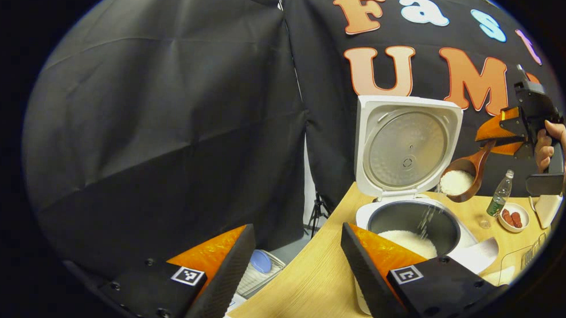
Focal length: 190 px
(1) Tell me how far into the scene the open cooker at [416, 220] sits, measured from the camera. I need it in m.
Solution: Roughly 0.336 m.
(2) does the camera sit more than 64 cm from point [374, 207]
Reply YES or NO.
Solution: NO.
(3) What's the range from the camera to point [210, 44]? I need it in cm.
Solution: Point [210, 44] sits about 49.3 cm away.
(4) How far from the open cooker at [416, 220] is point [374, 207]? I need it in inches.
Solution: Close to 5.0 in.
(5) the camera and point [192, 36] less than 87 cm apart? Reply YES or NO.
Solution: YES.
